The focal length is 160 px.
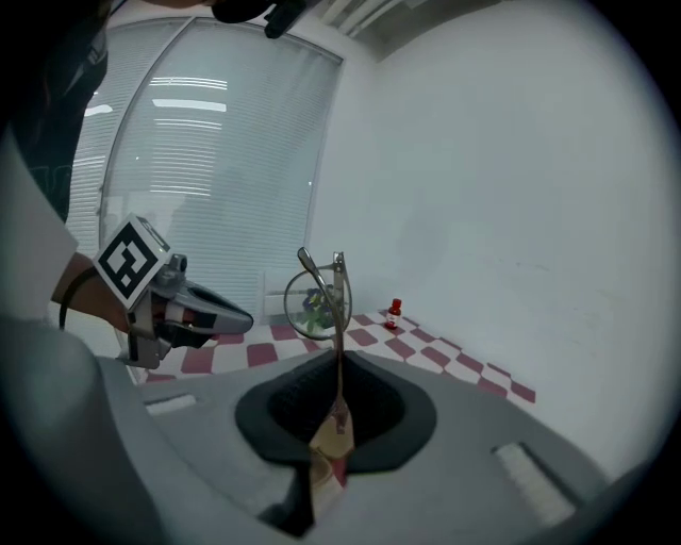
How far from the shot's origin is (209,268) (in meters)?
0.633

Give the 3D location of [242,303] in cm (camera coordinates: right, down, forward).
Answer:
(-51.1, 16.5, 74.6)

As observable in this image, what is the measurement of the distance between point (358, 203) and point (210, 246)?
829 millimetres

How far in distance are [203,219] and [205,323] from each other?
715mm

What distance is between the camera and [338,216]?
90.1cm

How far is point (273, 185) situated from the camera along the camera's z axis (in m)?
0.701

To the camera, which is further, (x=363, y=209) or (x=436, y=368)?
(x=363, y=209)

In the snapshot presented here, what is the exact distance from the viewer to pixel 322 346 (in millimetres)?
383

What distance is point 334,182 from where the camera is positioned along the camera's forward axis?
2.725ft

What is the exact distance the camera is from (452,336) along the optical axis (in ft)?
1.523

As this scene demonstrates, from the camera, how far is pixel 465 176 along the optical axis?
0.421 meters

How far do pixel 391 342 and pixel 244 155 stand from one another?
0.985 metres

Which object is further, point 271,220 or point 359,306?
point 359,306

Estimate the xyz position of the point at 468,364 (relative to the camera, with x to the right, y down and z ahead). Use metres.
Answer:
(0.368, 0.268, 0.352)

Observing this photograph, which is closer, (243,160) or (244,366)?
(244,366)

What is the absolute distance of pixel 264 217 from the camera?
72.1cm

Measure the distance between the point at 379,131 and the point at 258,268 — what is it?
1.031 meters
